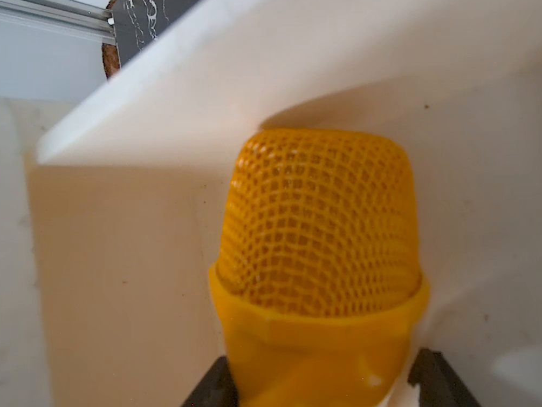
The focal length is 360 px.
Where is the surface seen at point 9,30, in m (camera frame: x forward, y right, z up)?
(0.582, -0.375, 0.241)

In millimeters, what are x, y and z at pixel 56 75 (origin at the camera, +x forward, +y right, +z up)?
(613, -326, 189)

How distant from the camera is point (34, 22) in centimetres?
60.0

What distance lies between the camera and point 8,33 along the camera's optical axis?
1.905 ft

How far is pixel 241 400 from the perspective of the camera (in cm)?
8.2

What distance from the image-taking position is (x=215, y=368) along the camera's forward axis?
0.088 m

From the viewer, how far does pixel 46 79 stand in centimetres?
60.5

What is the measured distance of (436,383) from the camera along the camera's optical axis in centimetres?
7.8

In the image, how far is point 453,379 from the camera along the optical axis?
8.0cm

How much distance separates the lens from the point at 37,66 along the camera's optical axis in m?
0.599

